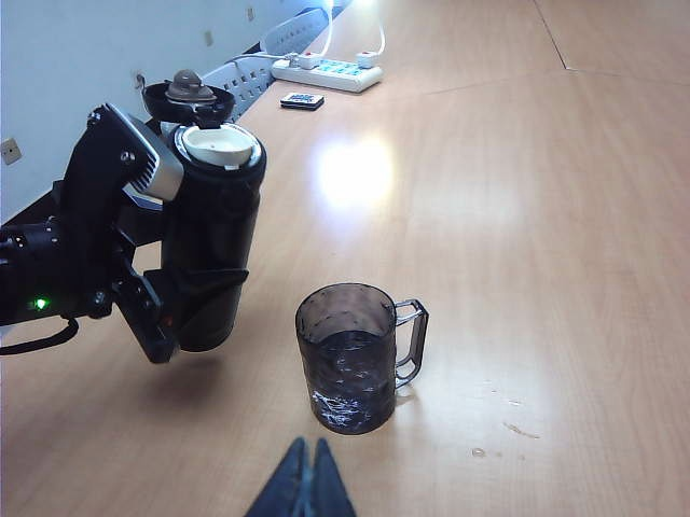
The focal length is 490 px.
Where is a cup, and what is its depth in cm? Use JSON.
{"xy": [352, 372], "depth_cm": 36.1}
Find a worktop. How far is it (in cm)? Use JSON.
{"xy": [560, 268], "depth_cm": 55.1}
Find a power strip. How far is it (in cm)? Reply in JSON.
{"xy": [323, 69], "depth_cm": 117.9}
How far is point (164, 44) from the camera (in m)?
3.154
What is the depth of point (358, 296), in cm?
40.6
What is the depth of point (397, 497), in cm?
35.2
